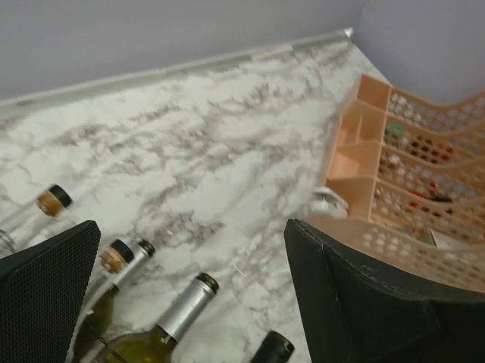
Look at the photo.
(1) Looking at this frame, how far are the fingertips from the wine bottle near (146,347), in centimetres?
Solution: About 19.4cm
